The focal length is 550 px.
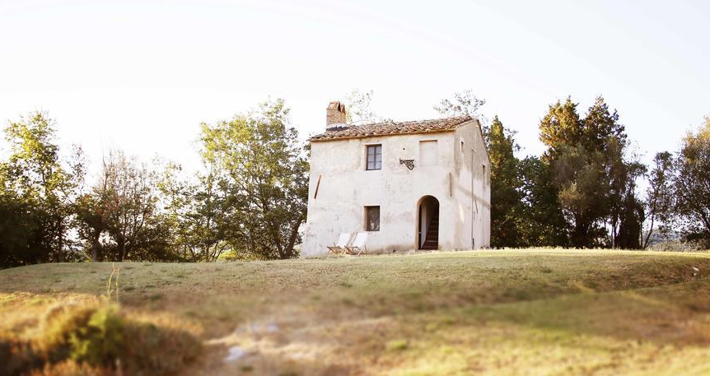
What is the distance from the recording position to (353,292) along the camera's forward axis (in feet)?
26.9

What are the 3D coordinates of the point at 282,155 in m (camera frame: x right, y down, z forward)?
(-4.57, -2.07, 34.54)

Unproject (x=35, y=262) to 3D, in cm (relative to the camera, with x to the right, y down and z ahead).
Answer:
(-1466, 344, 2522)

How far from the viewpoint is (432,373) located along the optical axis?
6.16 meters

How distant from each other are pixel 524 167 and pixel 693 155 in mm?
9773

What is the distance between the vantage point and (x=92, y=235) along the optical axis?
28492 mm

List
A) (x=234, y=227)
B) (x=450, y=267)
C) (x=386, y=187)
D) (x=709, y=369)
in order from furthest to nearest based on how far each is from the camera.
(x=234, y=227)
(x=386, y=187)
(x=450, y=267)
(x=709, y=369)

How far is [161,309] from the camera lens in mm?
7156

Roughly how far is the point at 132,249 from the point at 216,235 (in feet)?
17.2

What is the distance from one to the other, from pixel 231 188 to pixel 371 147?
12.1 m

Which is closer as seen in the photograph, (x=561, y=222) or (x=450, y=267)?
(x=450, y=267)

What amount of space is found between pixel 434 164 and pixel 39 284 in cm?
1585

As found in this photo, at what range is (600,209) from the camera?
32966 millimetres

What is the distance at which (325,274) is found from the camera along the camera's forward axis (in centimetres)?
1344

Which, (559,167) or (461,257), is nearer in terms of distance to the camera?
(461,257)

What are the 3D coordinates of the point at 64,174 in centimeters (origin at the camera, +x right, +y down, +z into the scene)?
(-1527, -73, 2902)

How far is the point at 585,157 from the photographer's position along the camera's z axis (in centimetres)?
3436

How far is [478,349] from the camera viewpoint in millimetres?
6511

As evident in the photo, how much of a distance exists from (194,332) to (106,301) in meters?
2.67

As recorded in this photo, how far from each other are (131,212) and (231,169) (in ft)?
24.0

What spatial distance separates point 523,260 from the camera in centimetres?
1468

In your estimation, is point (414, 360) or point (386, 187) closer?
point (414, 360)

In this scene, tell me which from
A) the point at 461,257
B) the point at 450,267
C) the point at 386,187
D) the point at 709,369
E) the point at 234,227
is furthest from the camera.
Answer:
the point at 234,227
